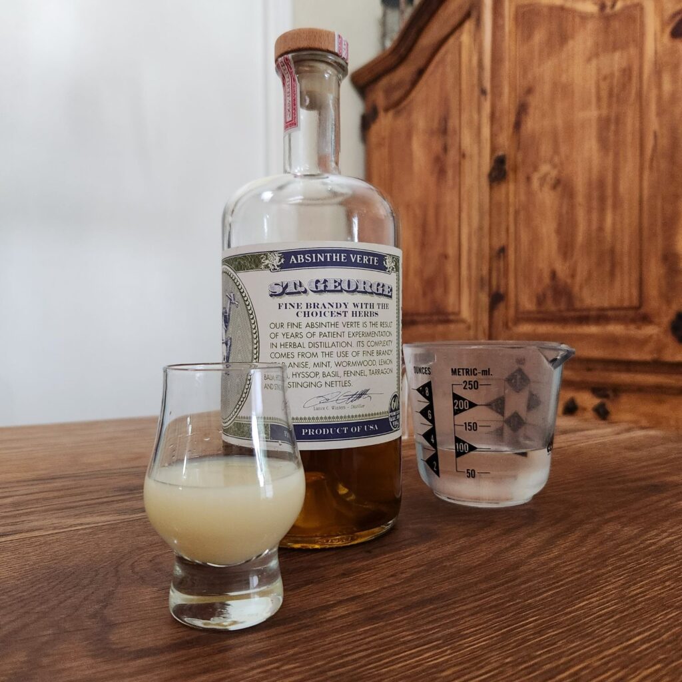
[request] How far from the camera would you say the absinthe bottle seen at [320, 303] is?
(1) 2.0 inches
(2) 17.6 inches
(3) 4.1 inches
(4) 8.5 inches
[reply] (2)
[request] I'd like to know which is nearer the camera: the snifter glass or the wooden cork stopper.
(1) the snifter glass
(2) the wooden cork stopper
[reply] (1)
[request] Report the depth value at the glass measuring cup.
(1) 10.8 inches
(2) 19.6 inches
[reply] (2)
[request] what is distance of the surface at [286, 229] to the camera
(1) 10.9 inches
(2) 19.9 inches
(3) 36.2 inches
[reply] (2)
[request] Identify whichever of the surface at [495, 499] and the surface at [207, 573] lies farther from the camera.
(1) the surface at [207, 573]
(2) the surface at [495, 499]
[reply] (2)
